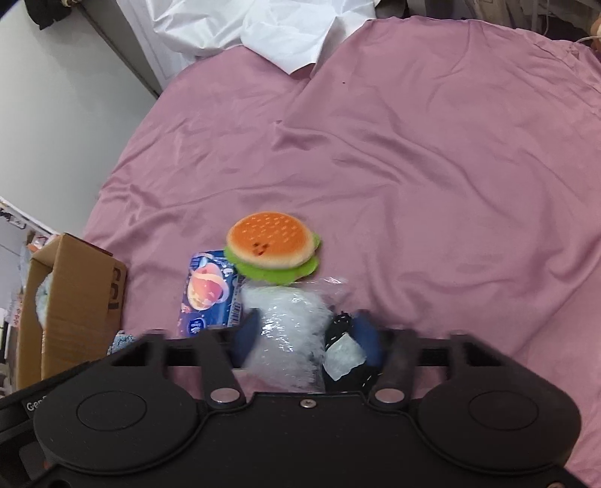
Point <459, 211> is at a depth of 17 centimetres.
The range from the camera to point <467, 77> is 21 centimetres.
The distance of point <459, 211> from point <467, 77> is about 17 centimetres.
The actual distance between point <211, 123> and point <413, 117> is close to 26 centimetres.
Point <413, 117> appears at a camera distance of 22 centimetres.
